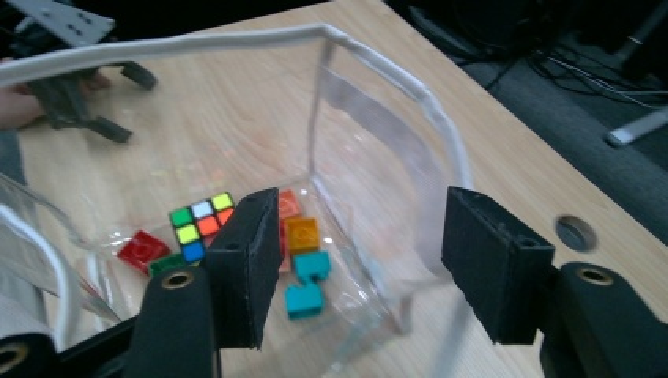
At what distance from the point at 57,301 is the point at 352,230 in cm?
28.1

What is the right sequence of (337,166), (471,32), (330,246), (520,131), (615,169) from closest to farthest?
(330,246), (337,166), (520,131), (615,169), (471,32)

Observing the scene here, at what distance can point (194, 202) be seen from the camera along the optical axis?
371mm

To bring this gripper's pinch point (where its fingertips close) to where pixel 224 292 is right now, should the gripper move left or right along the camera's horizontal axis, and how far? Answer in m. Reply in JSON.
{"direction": "left", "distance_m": 0.031}

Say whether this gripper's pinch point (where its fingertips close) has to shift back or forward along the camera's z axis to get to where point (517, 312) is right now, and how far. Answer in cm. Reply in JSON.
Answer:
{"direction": "back", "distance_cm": 4.0}

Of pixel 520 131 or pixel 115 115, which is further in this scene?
pixel 520 131

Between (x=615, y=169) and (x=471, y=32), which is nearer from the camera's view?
(x=615, y=169)

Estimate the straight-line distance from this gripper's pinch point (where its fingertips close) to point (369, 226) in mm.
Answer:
266

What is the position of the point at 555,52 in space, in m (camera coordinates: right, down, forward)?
(1.155, -0.714, 1.757)

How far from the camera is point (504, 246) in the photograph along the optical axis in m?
0.07

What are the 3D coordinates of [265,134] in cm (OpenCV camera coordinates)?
(-8.5, -7.1, 43.3)

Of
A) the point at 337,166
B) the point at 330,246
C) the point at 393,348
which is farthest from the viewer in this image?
the point at 337,166

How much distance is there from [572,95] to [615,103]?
0.664 feet

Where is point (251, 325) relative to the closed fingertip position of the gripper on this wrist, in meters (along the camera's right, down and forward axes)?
(-0.026, 0.020, -0.041)

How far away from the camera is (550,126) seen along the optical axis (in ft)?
4.75

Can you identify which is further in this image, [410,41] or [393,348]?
[410,41]

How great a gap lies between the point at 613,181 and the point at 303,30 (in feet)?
5.09

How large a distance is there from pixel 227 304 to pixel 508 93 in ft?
5.73

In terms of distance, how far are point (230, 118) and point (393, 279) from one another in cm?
28.3

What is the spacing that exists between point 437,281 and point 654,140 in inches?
67.54

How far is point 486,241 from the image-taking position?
7.9 centimetres

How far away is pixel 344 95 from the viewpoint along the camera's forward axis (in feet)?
0.81

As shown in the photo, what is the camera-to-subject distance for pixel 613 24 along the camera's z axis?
1.76 m

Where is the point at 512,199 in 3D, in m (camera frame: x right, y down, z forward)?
(0.218, 0.011, 0.413)

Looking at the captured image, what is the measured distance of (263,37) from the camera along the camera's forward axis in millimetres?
206

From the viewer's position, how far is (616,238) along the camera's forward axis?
395 mm

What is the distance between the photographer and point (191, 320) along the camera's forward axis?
55mm
